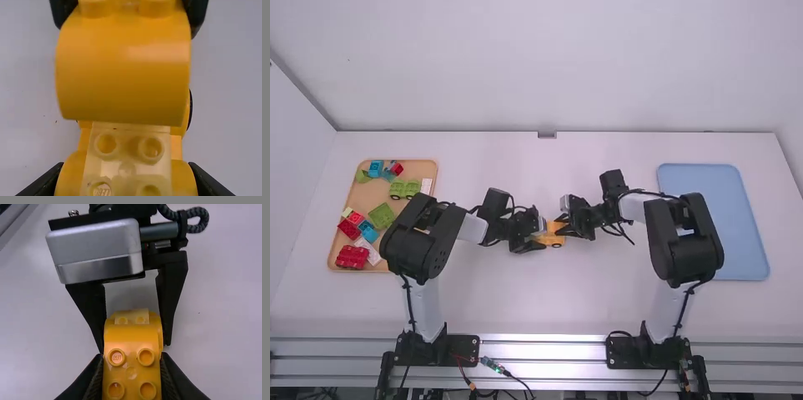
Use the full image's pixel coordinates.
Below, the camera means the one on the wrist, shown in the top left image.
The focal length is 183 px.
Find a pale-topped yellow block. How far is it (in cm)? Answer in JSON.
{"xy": [125, 169], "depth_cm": 6.4}
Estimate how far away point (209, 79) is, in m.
0.132
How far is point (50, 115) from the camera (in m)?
0.120
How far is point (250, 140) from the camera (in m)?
0.111
